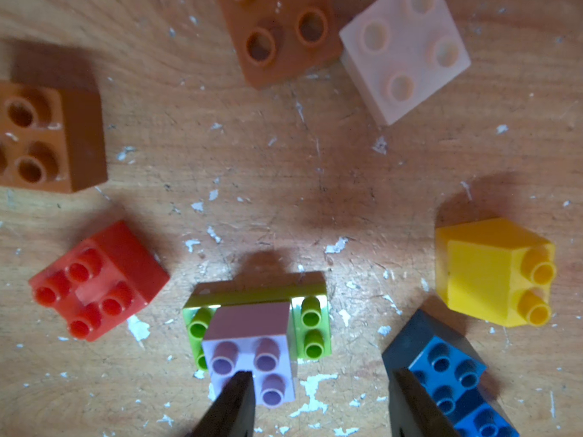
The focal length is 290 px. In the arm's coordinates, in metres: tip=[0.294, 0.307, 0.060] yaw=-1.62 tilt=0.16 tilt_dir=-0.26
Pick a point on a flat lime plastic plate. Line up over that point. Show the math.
Flat lime plastic plate: at (311, 326)
Spot straight below the gripper: (321, 320)
Gap right in the picture ≈ -0.004 m
Gap up in the picture ≈ -0.001 m
Picture right, in the arm's axes = (cos(yaw), sin(yaw)) = (cos(-1.62), sin(-1.62)) = (-0.049, -0.999)
Picture up, in the arm's axes = (-sin(yaw), cos(yaw)) = (0.999, -0.049)
Move = gap right × picture right + gap up × picture up = -0.004 × (-0.049, -0.999) + (-0.001) × (0.999, -0.049) = (-0.001, 0.004) m
Goal = tip + move = (0.294, 0.307) + (-0.001, 0.004) = (0.293, 0.311) m
Distance to move = √((-0.001)² + 0.004²) = 0.004 m
Lined up before moving (within 0.02 m)? 0.004 < 0.02, so yes
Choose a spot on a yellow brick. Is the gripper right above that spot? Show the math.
Yellow brick: at (488, 274)
Spot straight below the gripper: (321, 320)
Gap right in the picture ≈ 0.065 m
Gap up in the picture ≈ 0.025 m
Picture right, in the arm's axes = (cos(yaw), sin(yaw)) = (cos(-1.62), sin(-1.62)) = (-0.049, -0.999)
Picture up, in the arm's axes = (-sin(yaw), cos(yaw)) = (0.999, -0.049)
Move = gap right × picture right + gap up × picture up = 0.065 × (-0.049, -0.999) + 0.025 × (0.999, -0.049) = (0.022, -0.066) m
Goal = tip + move = (0.294, 0.307) + (0.022, -0.066) = (0.316, 0.241) m
Distance to move = √(0.022² + (-0.066)²) = 0.070 m
Lined up (within 0.02 m)? 0.070 ≥ 0.02, so no
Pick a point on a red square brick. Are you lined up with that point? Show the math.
Red square brick: at (99, 281)
Spot straight below the gripper: (321, 320)
Gap right in the picture ≈ -0.084 m
Gap up in the picture ≈ 0.024 m
Picture right, in the arm's axes = (cos(yaw), sin(yaw)) = (cos(-1.62), sin(-1.62)) = (-0.049, -0.999)
Picture up, in the arm's axes = (-sin(yaw), cos(yaw)) = (0.999, -0.049)
Move = gap right × picture right + gap up × picture up = -0.084 × (-0.049, -0.999) + 0.024 × (0.999, -0.049) = (0.028, 0.083) m
Goal = tip + move = (0.294, 0.307) + (0.028, 0.083) = (0.322, 0.390) m
Distance to move = √(0.028² + 0.083²) = 0.088 m
Lined up (within 0.02 m)? 0.088 ≥ 0.02, so no
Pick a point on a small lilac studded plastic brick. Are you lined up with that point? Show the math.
Small lilac studded plastic brick: at (248, 358)
Spot straight below the gripper: (321, 320)
Gap right in the picture ≈ -0.028 m
Gap up in the picture ≈ -0.001 m
Picture right, in the arm's axes = (cos(yaw), sin(yaw)) = (cos(-1.62), sin(-1.62)) = (-0.049, -0.999)
Picture up, in the arm's axes = (-sin(yaw), cos(yaw)) = (0.999, -0.049)
Move = gap right × picture right + gap up × picture up = -0.028 × (-0.049, -0.999) + (-0.001) × (0.999, -0.049) = (0.000, 0.028) m
Goal = tip + move = (0.294, 0.307) + (0.000, 0.028) = (0.294, 0.335) m
Distance to move = √(0.000² + 0.028²) = 0.028 m
Lined up (within 0.02 m)? 0.028 ≥ 0.02, so no
